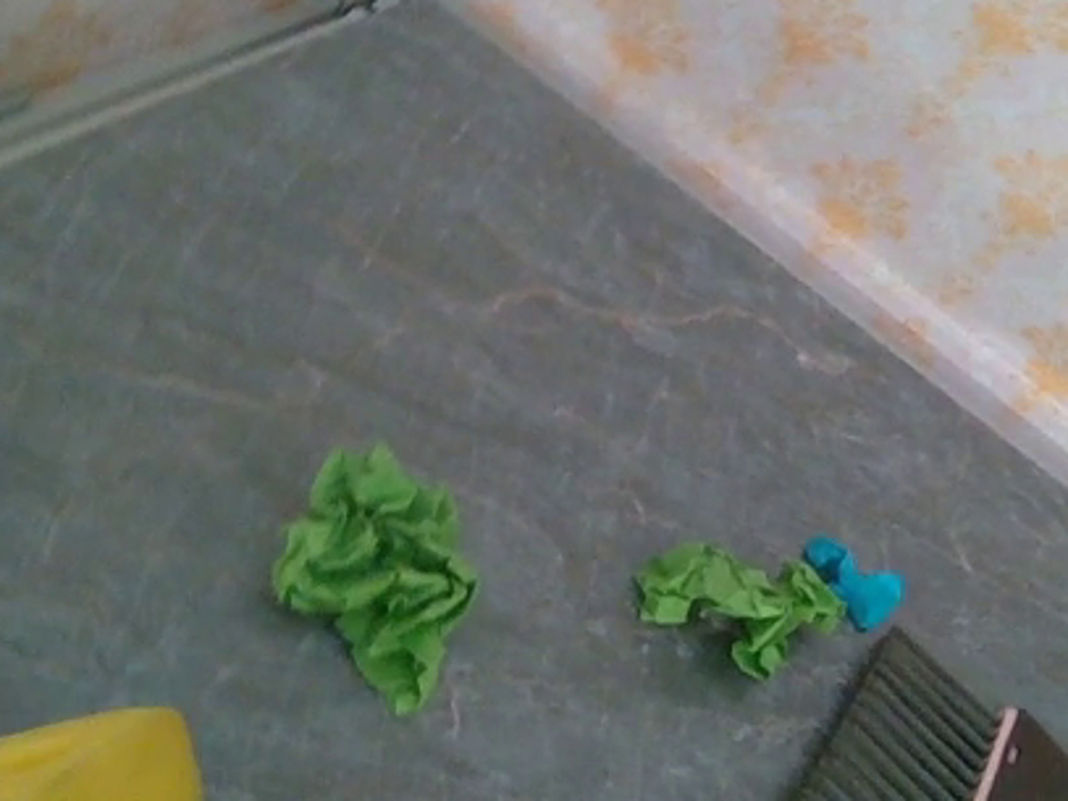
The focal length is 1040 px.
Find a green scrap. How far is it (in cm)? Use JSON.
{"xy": [371, 560], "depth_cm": 29.6}
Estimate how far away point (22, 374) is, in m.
0.297
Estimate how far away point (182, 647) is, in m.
0.272
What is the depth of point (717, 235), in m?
0.524
